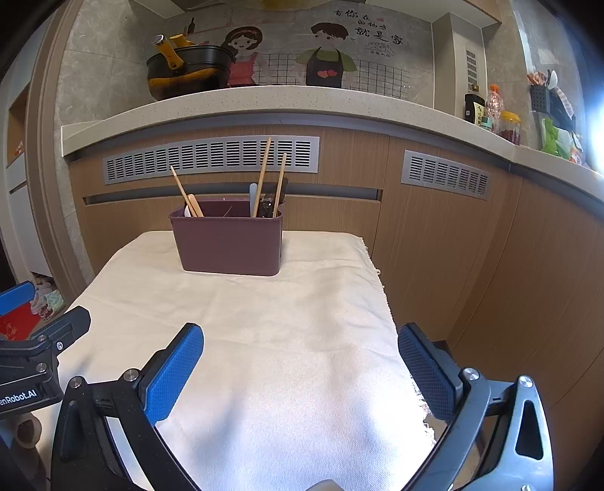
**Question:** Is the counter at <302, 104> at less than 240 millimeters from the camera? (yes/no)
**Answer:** no

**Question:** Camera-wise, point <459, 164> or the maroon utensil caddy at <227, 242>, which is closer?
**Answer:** The maroon utensil caddy at <227, 242> is the nearer one.

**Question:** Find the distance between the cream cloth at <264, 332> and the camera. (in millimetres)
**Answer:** I'd say 273 millimeters.

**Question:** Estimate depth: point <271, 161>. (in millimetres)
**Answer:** It's roughly 462 millimeters from the lens.

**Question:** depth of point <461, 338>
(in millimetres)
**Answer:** Its depth is about 651 millimeters.

